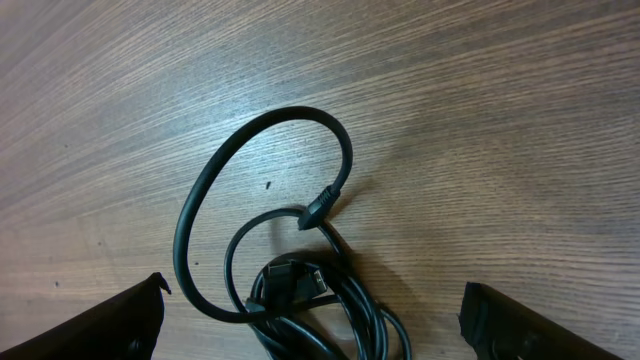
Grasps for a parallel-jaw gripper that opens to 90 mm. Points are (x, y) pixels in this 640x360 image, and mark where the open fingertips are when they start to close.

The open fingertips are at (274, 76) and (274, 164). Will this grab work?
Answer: Yes

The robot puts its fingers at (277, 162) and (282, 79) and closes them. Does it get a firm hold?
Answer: Yes

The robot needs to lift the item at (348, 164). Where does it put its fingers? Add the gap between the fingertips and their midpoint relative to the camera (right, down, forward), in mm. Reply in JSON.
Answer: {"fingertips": [[237, 119], [318, 138]], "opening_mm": 51, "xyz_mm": [-22, -27, 171]}

